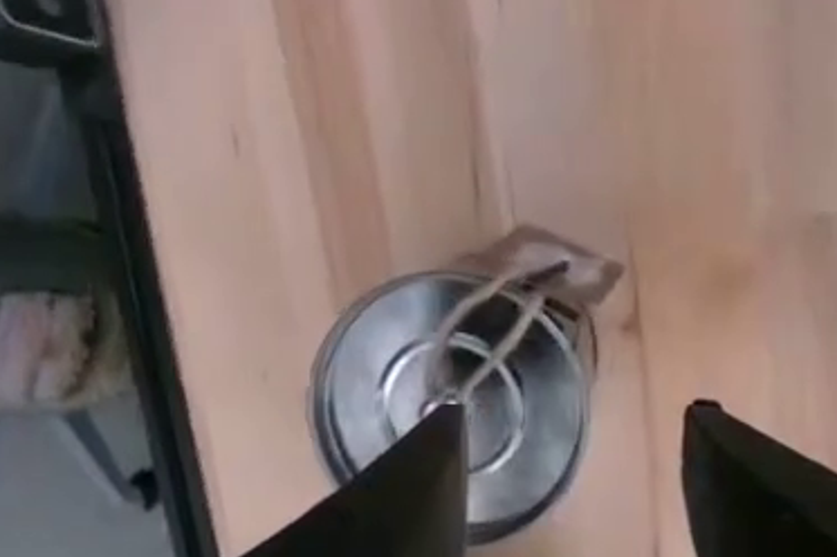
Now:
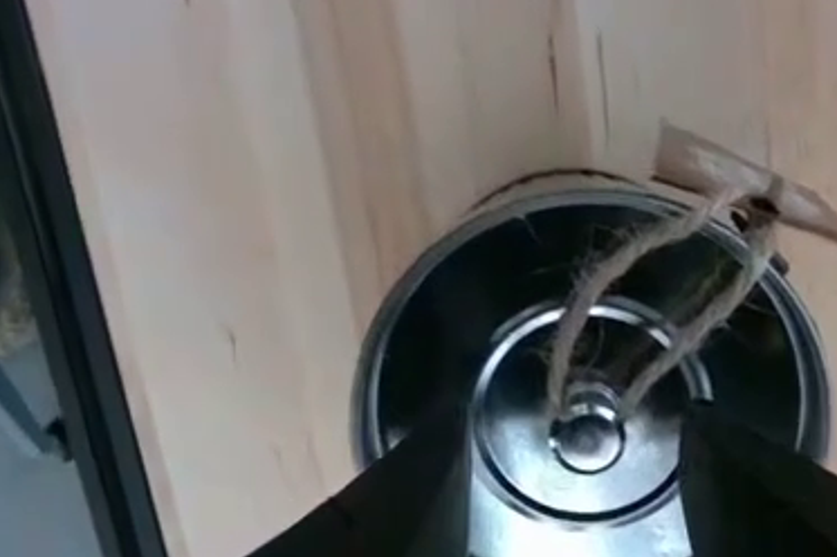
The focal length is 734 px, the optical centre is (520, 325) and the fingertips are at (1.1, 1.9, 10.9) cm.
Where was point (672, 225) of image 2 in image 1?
[476, 292]
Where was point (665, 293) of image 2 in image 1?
[492, 329]
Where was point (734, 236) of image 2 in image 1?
[516, 297]
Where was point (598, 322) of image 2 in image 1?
[453, 348]
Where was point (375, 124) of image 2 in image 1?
[359, 221]
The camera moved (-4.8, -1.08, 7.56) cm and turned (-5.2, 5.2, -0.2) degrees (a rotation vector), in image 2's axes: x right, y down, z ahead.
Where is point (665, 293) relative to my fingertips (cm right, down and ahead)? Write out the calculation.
In image 1: (492, 329)
Lens distortion: small
Without the rotation = (492, 329) rotated by (5.2, -5.2, 0.2) degrees = (425, 262)
Shift in x = 425 - 665 = -240 px
Pixels from centre = 425 - 520 = -95 px
Depth = (focal length * move right - pixels from centre * move ahead) / shift = (734 * (-4.8) - (-95) * 7.56) / (-240) = (-3523.2 - (-718.2)) / (-240) = -2805 / (-240) = 11.7 cm
Right of the camera = (x - centre x) * depth / focal length = (665 - 520) * 11.7 / 734 = 2.3 cm
Down from the camera = (y - centre y) * depth / focal length = (293 - 325) * 11.7 / 734 = -0.5 cm
Offset = (right, down, depth) - fingertips = (2.3, -0.5, 11.7) - (1.1, 1.9, 10.9) = (1.2, -2.4, 0.8) cm
Between the fingers? no
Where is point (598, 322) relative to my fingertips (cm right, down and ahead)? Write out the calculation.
In image 1: (453, 348)
Lens distortion: small
Without the rotation = (453, 348) rotated by (5.2, -5.2, 0.2) degrees = (385, 281)
Shift in x = 385 - 598 = -213 px
Pixels from centre = 385 - 520 = -135 px
Depth = (focal length * move right - pixels from centre * move ahead) / shift = (734 * (-4.8) - (-135) * 7.56) / (-213) = (-3523.2 - (-1020.6)) / (-213) = -2502.6 / (-213) = 11.7 cm
Right of the camera = (x - centre x) * depth / focal length = (598 - 520) * 11.7 / 734 = 1.2 cm
Down from the camera = (y - centre y) * depth / focal length = (322 - 325) * 11.7 / 734 = 0.0 cm
Offset = (right, down, depth) - fingertips = (1.2, 0.0, 11.7) - (1.1, 1.9, 10.9) = (0.1, -1.9, 0.8) cm
Between the fingers? maybe
